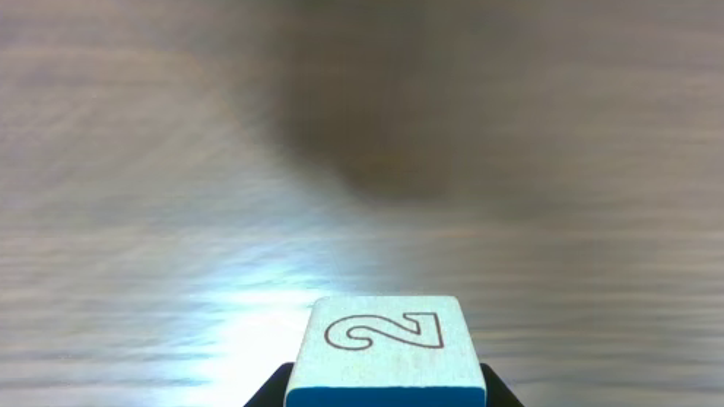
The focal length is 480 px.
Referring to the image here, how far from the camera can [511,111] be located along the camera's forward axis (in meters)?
0.155

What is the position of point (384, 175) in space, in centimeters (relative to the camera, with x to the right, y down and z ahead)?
(0.8, -0.9, 15.7)

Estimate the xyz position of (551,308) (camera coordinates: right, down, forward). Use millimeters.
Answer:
(68, 38, 166)

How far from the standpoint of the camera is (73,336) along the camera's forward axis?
0.532 feet

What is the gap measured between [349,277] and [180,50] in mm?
90

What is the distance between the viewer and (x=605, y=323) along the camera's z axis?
0.168 m

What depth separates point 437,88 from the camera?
0.502ft

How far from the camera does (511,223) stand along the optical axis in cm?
16.1

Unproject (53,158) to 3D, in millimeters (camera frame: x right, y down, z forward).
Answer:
(-97, -14, 153)

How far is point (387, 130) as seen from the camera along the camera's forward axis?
0.155 m

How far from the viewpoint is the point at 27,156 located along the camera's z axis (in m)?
0.152

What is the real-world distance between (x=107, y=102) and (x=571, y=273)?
0.164m

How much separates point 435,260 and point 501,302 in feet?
0.095

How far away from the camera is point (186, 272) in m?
0.160

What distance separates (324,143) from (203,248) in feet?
0.175

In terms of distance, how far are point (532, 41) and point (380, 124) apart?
5.6 centimetres

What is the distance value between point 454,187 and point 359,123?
0.038 metres

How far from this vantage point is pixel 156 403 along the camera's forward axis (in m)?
0.167
